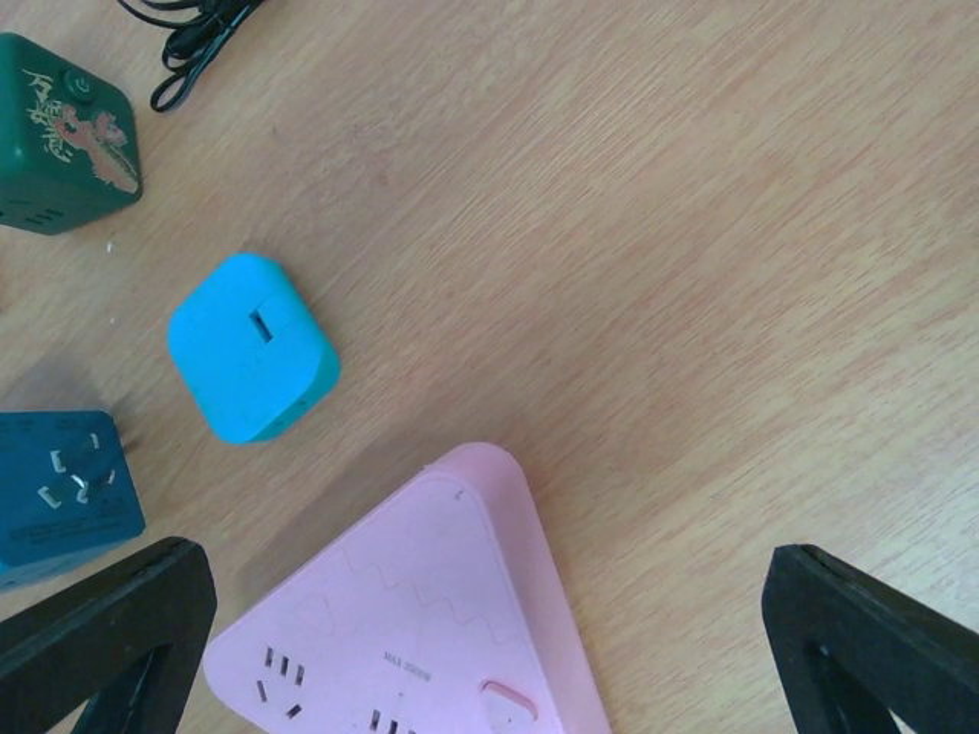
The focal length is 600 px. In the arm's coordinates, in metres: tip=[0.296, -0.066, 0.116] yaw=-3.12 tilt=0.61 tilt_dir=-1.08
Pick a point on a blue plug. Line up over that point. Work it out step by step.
Blue plug: at (253, 355)
Spot straight below the gripper: (592, 491)
Offset right in the picture ≈ -0.125 m
Offset up in the picture ≈ 0.047 m
Picture right, in the arm's axes = (cos(yaw), sin(yaw)) = (cos(-3.12), sin(-3.12)) = (-1.000, -0.022)
Picture up, in the arm's axes = (-sin(yaw), cos(yaw)) = (0.022, -1.000)
Move = offset right × picture right + offset up × picture up = -0.125 × (-1.000, -0.022) + 0.047 × (0.022, -1.000) = (0.126, -0.044) m
Target = tip + move = (0.296, -0.066) + (0.126, -0.044) = (0.422, -0.110) m
Distance to move = √(0.126² + (-0.044)²) = 0.133 m
Lined up already (within 0.02 m)? 0.133 ≥ 0.02, so no
